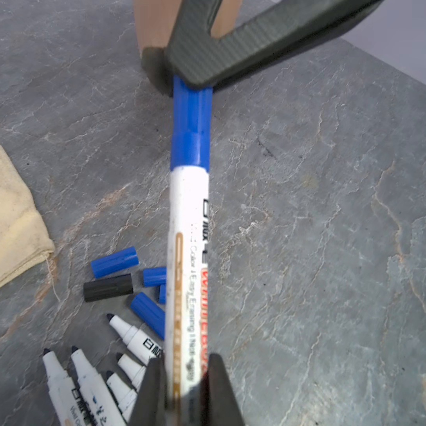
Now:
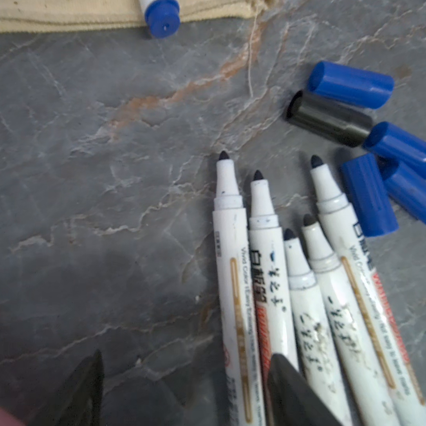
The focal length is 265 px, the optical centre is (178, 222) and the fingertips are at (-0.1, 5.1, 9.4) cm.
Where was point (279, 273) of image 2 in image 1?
[104, 408]
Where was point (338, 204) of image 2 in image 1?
[130, 335]
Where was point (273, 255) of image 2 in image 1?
[95, 399]
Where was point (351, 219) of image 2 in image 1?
[142, 339]
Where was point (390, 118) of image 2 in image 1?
[154, 260]
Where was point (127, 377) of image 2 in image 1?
out of view
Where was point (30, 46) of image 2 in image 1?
out of view
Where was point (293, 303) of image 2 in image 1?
[126, 423]
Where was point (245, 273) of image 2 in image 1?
[79, 424]
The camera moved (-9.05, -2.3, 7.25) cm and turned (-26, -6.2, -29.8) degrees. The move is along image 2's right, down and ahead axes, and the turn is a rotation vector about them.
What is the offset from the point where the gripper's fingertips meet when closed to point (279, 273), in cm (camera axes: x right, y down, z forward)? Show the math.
Match in image 1: (104, 408)
Lens distortion: small
Corrected for the turn = (104, 408) rotated by (26, 6.2, 29.8) degrees = (101, 224)
Shift in x = 101 - 279 = -178 px
Pixels from centre = 101 - 178 = -77 px
Depth = (focal length * move right - pixels from centre * move ahead) / shift = (265 * (-9.05) - (-77) * 7.25) / (-178) = (-2398.25 - (-558.25)) / (-178) = -1840 / (-178) = 10.3 cm
Right of the camera: about 3.9 cm
Down from the camera: about 1.8 cm
From the fingertips = (right, down, depth) - fingertips = (3.9, 1.8, 10.3) - (-0.1, 5.1, 9.4) = (4.0, -3.3, 0.9) cm
Between the fingers? no
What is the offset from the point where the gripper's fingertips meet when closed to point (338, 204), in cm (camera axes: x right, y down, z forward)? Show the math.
Match in image 1: (130, 335)
Lens distortion: small
Corrected for the turn = (130, 335) rotated by (26, 6.2, 29.8) degrees = (144, 185)
Shift in x = 144 - 338 = -194 px
Pixels from centre = 144 - 178 = -34 px
Depth = (focal length * move right - pixels from centre * move ahead) / shift = (265 * (-9.05) - (-34) * 7.25) / (-194) = (-2398.25 - (-246.5)) / (-194) = -2151.75 / (-194) = 11.1 cm
Right of the camera = (x - centre x) * depth / focal length = (338 - 178) * 11.1 / 265 = 6.7 cm
Down from the camera = (y - centre y) * depth / focal length = (204 - 222) * 11.1 / 265 = -0.8 cm
From the fingertips = (right, down, depth) - fingertips = (6.7, -0.8, 11.1) - (-0.1, 5.1, 9.4) = (6.8, -5.9, 1.7) cm
Between the fingers? no
